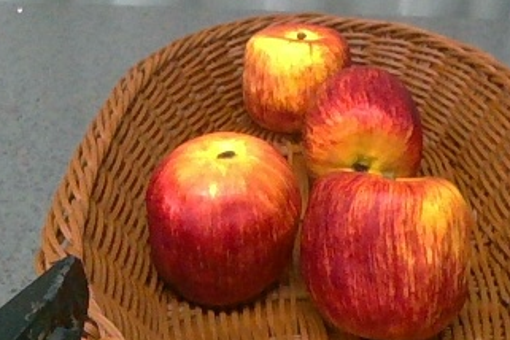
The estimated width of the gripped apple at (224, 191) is 6 cm.
